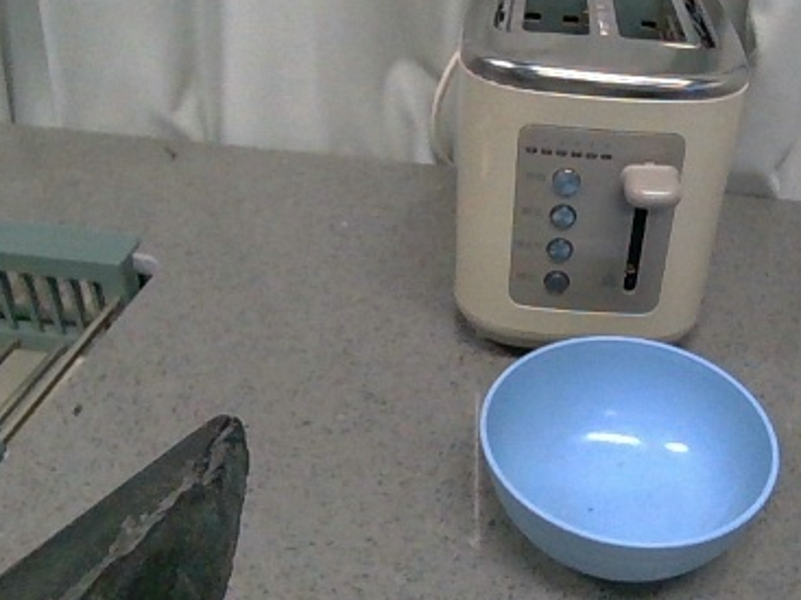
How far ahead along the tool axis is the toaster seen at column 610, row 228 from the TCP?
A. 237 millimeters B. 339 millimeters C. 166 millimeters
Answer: B
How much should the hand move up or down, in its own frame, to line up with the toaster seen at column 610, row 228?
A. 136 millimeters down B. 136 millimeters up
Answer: A
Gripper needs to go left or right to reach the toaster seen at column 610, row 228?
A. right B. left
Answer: A
